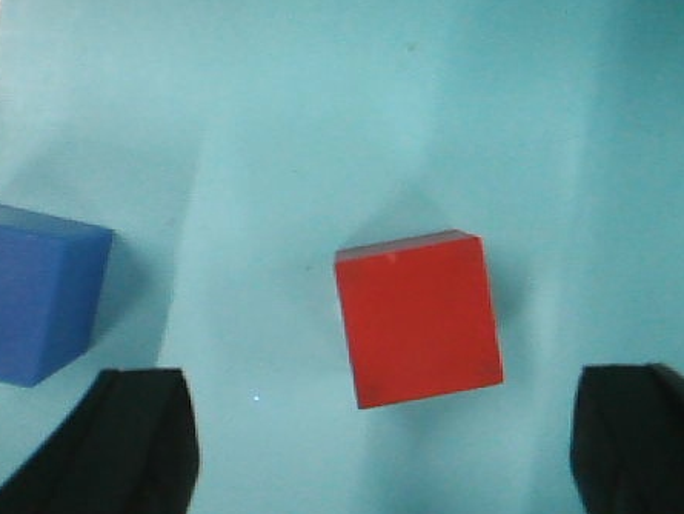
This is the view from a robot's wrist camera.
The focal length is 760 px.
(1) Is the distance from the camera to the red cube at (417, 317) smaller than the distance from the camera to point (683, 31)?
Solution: yes
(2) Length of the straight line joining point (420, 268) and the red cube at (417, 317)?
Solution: 12 millimetres
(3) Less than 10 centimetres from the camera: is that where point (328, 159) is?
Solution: no
